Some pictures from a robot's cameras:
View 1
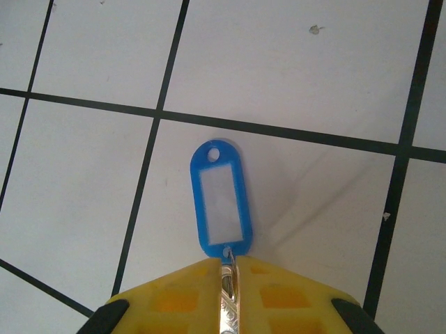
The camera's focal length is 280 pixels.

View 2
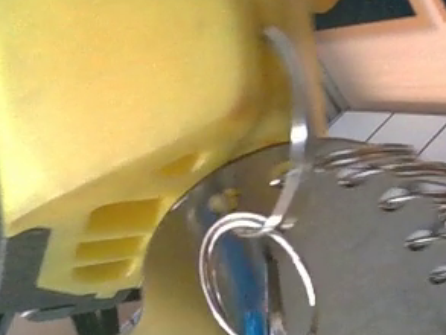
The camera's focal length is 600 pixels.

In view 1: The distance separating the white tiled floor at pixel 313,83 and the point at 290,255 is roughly 6.4 cm.
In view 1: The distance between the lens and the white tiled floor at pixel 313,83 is 10.3 cm.
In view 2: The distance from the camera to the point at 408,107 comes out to 74.2 cm.
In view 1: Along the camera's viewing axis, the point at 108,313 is 5.9 cm out.
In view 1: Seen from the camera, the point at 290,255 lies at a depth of 10.0 cm.
